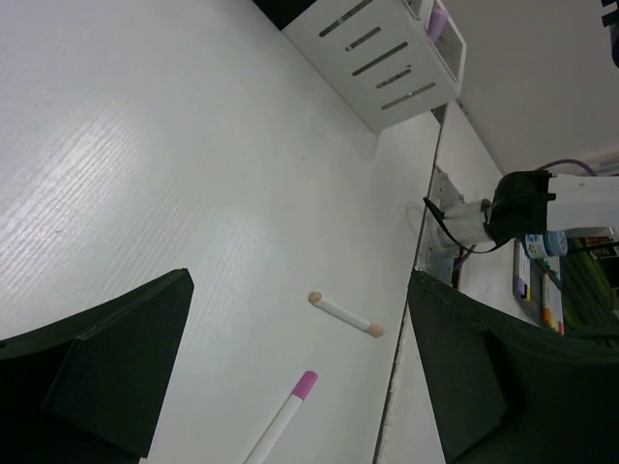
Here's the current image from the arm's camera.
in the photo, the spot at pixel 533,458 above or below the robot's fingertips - Below.
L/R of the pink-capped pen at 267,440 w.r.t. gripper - Left.
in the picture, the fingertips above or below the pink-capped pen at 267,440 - Above.
